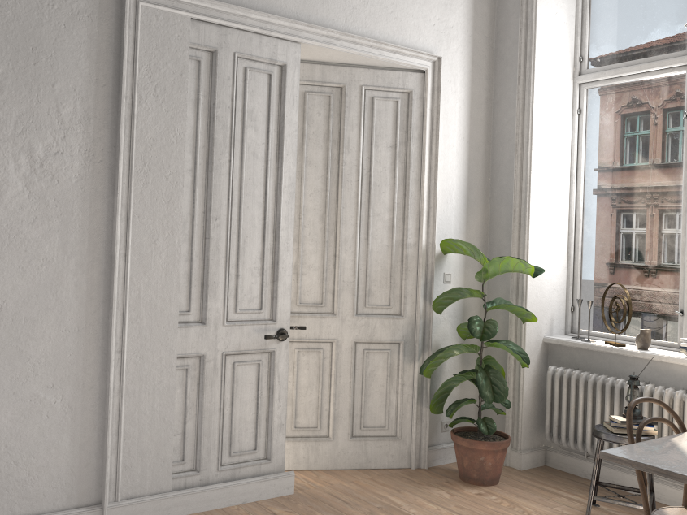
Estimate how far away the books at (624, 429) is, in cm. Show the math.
Opposite edges: (602, 425), (657, 432)
Physical size ~ 32.7 cm
Size in the image = sqrt((657 - 602)**2 + (432 - 425)**2) = 55 px
Focal length ~ 720 px
Depth = focal length * physical size / size in the image = 720 * 32.7 / 55 = 428.1 cm
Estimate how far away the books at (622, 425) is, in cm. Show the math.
Opposite edges: (604, 422), (656, 425)
Physical size ~ 30.9 cm
Size in the image = sqrt((656 - 604)**2 + (425 - 422)**2) = 52 px
Depth = focal length * physical size / size in the image = 720 * 30.9 / 52 = 427.8 cm
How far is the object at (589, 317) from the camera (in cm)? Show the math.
Opposite edges: (587, 301), (589, 342)
Physical size ~ 29.3 cm
Size in the image = sqrt((589 - 587)**2 + (342 - 301)**2) = 41 px
Depth = focal length * physical size / size in the image = 720 * 29.3 / 41 = 514.5 cm
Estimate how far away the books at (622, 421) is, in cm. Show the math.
Opposite edges: (603, 423), (656, 427)
Physical size ~ 31.0 cm
Size in the image = sqrt((656 - 603)**2 + (427 - 423)**2) = 53 px
Depth = focal length * physical size / size in the image = 720 * 31.0 / 53 = 421.1 cm
